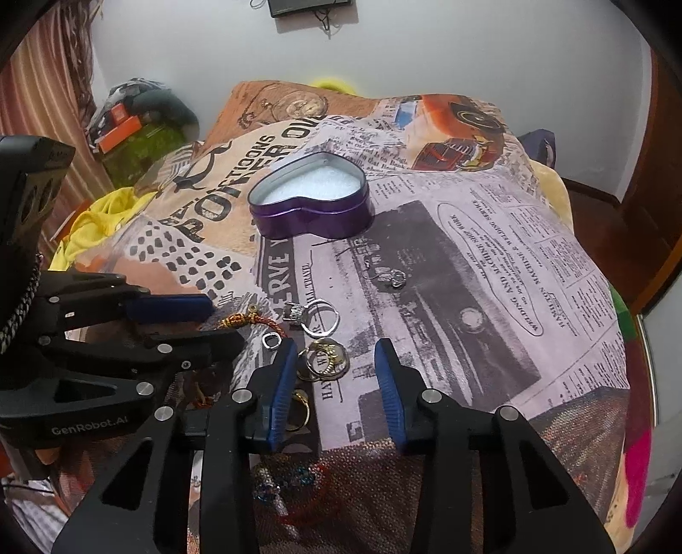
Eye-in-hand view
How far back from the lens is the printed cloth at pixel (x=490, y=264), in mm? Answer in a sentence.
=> From where the picture was taken, the printed cloth at pixel (x=490, y=264) is about 154 mm away.
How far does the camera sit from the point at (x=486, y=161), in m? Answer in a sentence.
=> The camera sees the point at (x=486, y=161) at a depth of 0.29 m.
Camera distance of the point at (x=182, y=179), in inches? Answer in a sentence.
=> The depth of the point at (x=182, y=179) is 11 in.
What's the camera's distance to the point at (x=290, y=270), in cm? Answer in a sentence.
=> Looking through the camera, the point at (x=290, y=270) is about 18 cm away.
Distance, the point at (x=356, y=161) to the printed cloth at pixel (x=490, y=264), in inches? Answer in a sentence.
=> The 3D distance between the point at (x=356, y=161) and the printed cloth at pixel (x=490, y=264) comes to 7 in.
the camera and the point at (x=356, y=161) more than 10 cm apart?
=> yep
